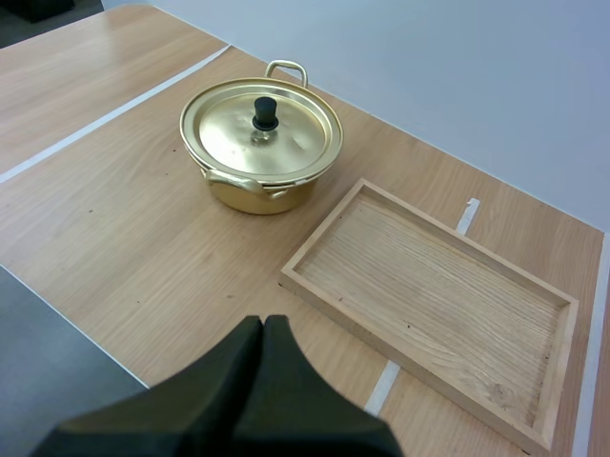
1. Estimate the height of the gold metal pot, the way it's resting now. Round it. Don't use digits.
Ten centimetres.
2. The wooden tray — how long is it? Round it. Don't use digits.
Twenty-six centimetres.
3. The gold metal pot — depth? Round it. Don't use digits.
Thirty-seven centimetres.
